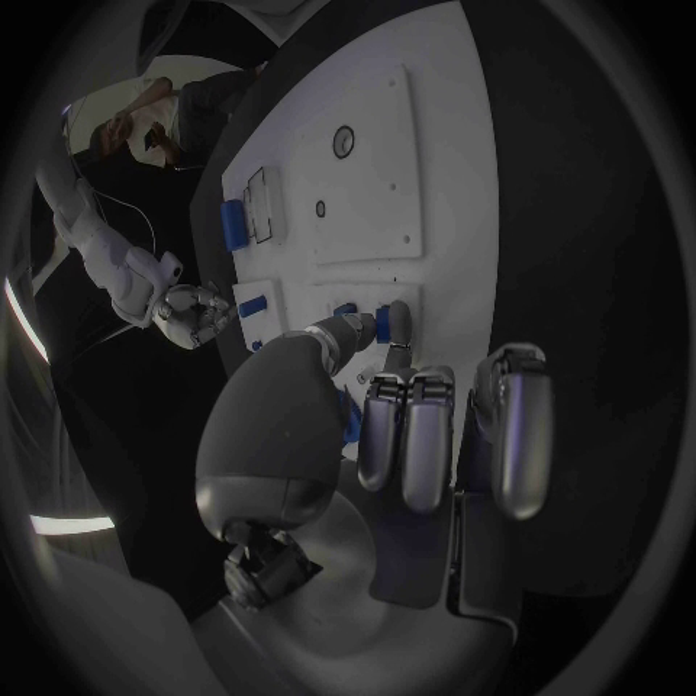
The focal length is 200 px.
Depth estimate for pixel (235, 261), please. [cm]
30.3 cm.
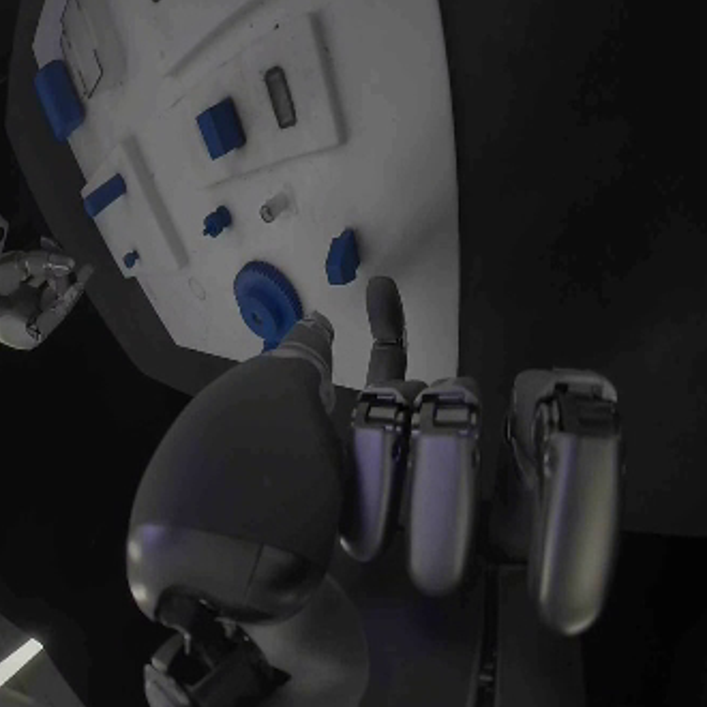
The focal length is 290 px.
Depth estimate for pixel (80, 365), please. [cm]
74.2 cm.
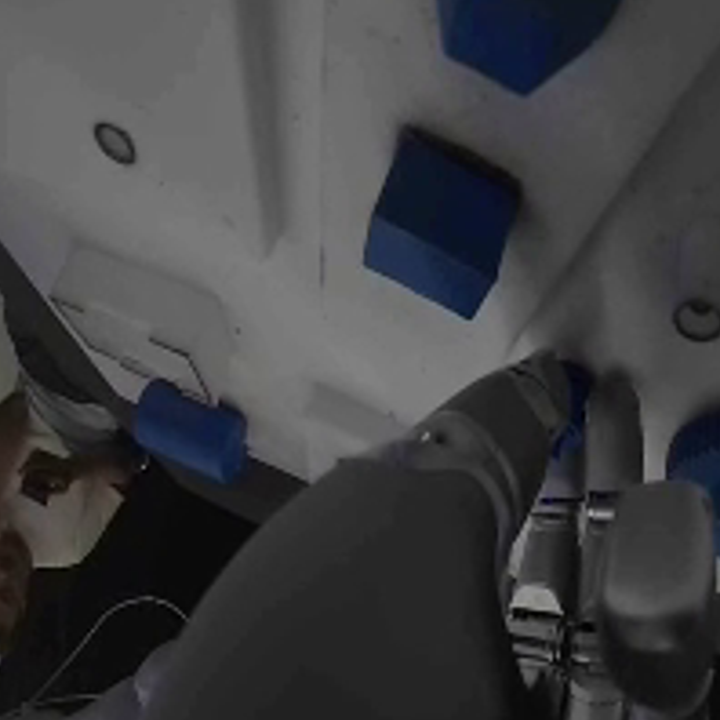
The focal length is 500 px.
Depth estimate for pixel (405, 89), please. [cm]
7.8 cm.
